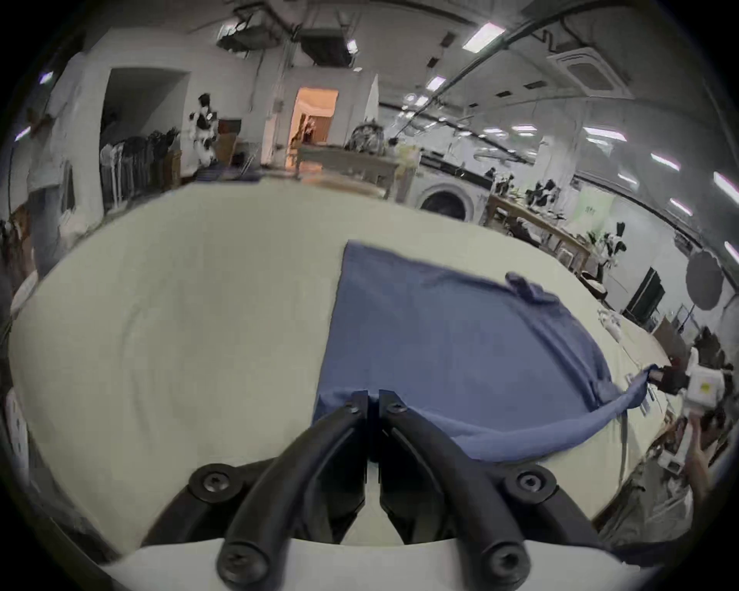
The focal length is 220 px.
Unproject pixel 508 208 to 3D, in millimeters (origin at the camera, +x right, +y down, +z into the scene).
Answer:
(1076, -681, 1402)

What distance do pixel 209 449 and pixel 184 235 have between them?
431 millimetres

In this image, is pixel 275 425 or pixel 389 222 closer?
pixel 275 425

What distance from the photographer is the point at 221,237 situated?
369mm

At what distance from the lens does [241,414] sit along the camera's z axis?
16.2 centimetres

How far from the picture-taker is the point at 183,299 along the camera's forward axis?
0.233 meters

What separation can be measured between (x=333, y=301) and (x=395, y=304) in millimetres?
97

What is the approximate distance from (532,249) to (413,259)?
0.991 meters

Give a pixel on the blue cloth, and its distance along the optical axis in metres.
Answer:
[439,339], 0.302 metres

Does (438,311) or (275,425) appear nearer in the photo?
(275,425)

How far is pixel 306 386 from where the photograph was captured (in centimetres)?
20.5

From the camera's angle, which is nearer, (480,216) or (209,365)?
(209,365)

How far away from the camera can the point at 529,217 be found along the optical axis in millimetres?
1406

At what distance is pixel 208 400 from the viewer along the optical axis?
6.23 inches

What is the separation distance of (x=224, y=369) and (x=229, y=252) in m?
0.239

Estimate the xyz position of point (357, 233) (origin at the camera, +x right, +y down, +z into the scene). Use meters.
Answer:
(-0.031, -0.156, 0.529)

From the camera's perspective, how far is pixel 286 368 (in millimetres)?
213

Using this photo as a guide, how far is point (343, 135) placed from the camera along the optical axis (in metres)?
4.853
